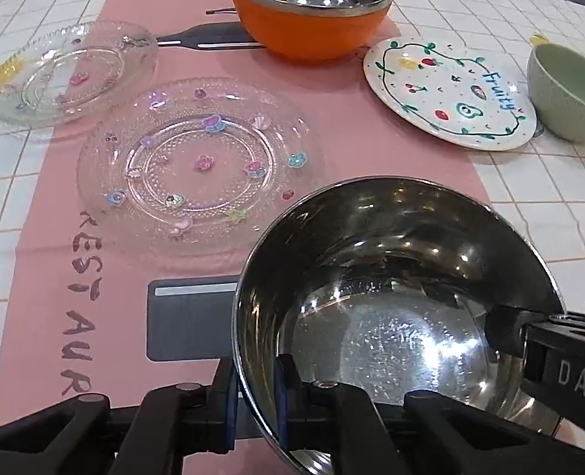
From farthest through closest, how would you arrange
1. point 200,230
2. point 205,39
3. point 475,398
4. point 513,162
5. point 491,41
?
point 491,41 > point 205,39 > point 513,162 > point 200,230 > point 475,398

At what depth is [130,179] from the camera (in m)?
0.254

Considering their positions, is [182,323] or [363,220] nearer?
[363,220]

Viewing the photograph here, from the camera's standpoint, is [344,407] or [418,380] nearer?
[344,407]

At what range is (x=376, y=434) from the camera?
7.7 cm

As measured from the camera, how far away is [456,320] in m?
0.174

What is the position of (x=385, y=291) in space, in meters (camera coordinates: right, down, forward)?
(0.038, 0.022, 0.181)

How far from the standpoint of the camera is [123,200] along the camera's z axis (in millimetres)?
245

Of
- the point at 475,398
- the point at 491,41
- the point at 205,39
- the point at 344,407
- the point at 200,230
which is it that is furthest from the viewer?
the point at 491,41

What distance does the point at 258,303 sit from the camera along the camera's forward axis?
0.150 metres

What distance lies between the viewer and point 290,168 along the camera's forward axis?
0.267 meters

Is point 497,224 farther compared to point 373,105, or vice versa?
point 373,105

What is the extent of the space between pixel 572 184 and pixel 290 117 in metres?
0.218

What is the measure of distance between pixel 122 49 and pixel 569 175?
37.2 centimetres

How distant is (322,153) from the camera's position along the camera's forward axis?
0.278 meters

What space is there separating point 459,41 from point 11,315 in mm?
436

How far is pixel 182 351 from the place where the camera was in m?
0.200

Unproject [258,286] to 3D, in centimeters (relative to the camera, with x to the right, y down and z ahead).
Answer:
(-1.1, 1.6, 14.9)

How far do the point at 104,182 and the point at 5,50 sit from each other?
0.252 m

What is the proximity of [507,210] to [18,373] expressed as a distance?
29.9cm

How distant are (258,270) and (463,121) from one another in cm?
23.2

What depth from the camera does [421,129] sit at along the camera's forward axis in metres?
0.303

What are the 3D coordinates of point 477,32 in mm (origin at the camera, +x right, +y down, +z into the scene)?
(198, -218, 410)
